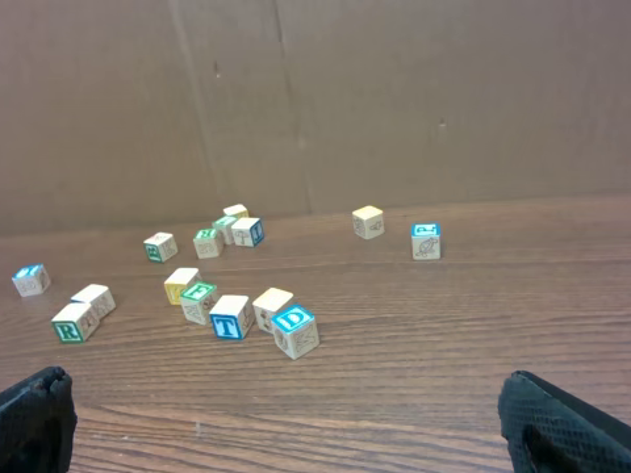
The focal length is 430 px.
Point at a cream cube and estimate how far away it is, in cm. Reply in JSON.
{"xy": [272, 301], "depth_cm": 40.5}
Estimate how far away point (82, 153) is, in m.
0.73
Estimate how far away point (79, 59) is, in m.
0.64
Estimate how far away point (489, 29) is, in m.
0.50
